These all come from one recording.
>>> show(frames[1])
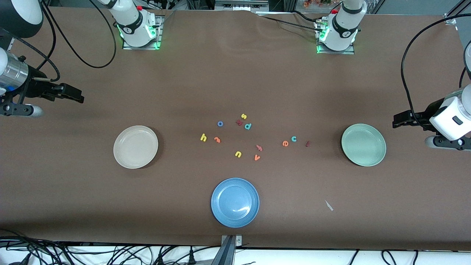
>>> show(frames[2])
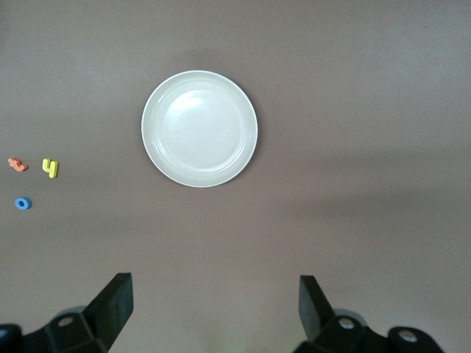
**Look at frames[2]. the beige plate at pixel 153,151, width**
200 millimetres

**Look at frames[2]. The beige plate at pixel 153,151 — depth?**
504 millimetres

